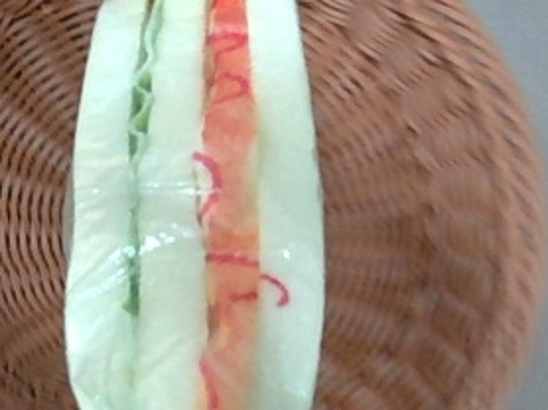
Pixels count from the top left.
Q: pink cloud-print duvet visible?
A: no
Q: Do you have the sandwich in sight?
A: yes
